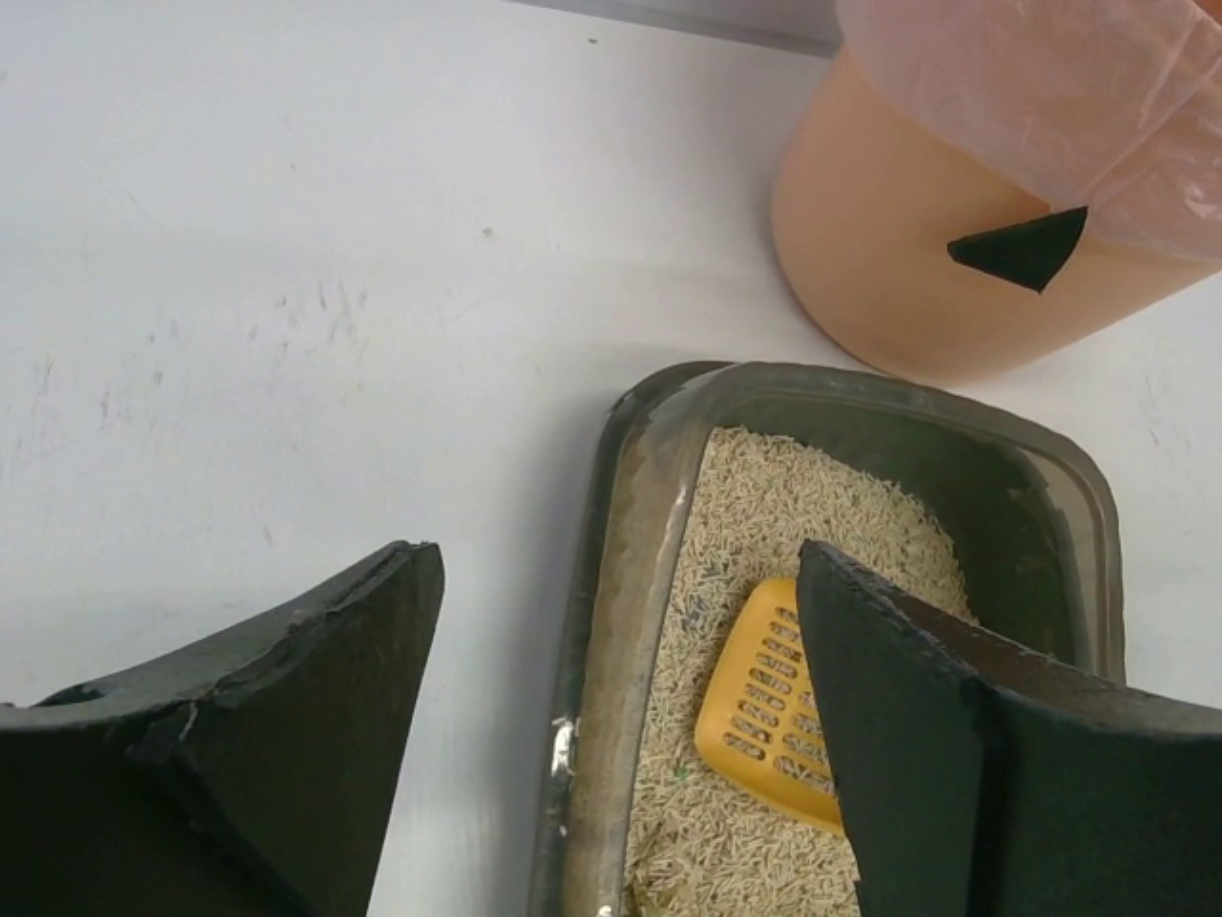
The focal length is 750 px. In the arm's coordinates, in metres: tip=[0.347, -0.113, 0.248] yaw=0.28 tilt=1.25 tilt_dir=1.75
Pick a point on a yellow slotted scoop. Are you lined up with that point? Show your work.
Yellow slotted scoop: at (757, 726)
Going straight down, the gripper lands at: (479, 664)
Gap right in the image: about 0.130 m
Gap up in the image: about -0.026 m
Image right, in the arm's axes = (cos(yaw), sin(yaw)) = (cos(0.28), sin(0.28)) = (0.961, 0.276)
Image up, in the arm's axes = (-sin(yaw), cos(yaw)) = (-0.276, 0.961)
Move = gap right * image right + gap up * image up = 0.130 * (0.961, 0.276) + (-0.026) * (-0.276, 0.961) = (0.132, 0.011) m
New position = tip + move = (0.347, -0.113) + (0.132, 0.011) = (0.479, -0.102) m
Distance to move = sqrt(0.132^2 + 0.011^2) = 0.132 m
Lined up (within 0.02 m)? 0.132 >= 0.02, so no
